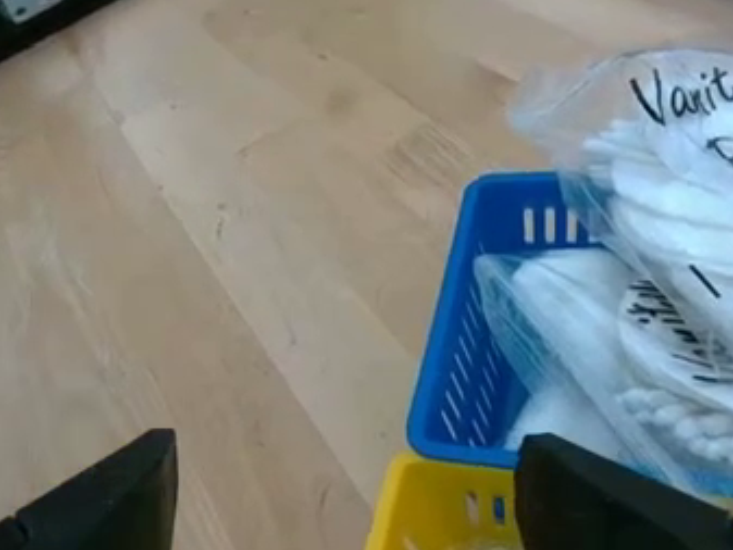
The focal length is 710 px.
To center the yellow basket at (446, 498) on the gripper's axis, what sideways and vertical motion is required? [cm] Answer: The alignment correction needed for the yellow basket at (446, 498) in gripper coordinates is 3.4 centimetres right and 4.7 centimetres down.
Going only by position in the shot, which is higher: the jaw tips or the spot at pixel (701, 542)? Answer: The jaw tips are higher in the shot.
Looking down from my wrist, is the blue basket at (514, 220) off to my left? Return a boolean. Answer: false
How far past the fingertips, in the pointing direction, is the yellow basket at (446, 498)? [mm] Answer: 58 millimetres forward.
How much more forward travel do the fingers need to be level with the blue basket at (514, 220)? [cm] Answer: About 14.1 centimetres, forward only.
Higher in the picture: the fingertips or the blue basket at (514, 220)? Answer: The blue basket at (514, 220) is higher in the picture.
